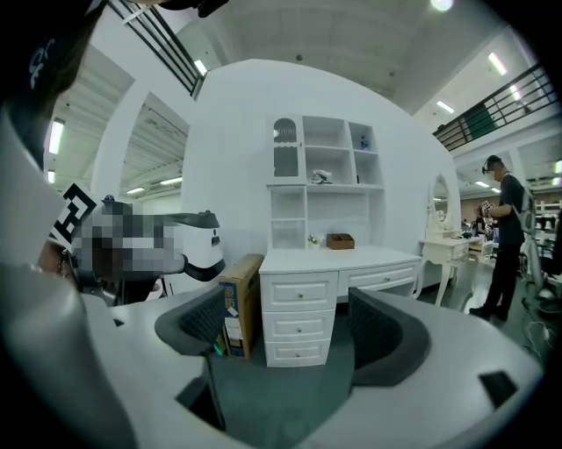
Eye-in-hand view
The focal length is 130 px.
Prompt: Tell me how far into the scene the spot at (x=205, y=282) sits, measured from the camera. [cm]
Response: Looks like 79.9 centimeters.

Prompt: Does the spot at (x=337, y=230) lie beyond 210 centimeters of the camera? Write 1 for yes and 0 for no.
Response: 0

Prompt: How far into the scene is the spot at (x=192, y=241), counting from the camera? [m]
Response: It's 0.798 meters away.

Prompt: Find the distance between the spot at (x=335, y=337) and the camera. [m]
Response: I'd estimate 0.844 meters.

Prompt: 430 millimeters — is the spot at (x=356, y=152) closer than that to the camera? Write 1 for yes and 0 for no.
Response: 0

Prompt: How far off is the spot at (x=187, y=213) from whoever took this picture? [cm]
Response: Maybe 82.2 centimeters.

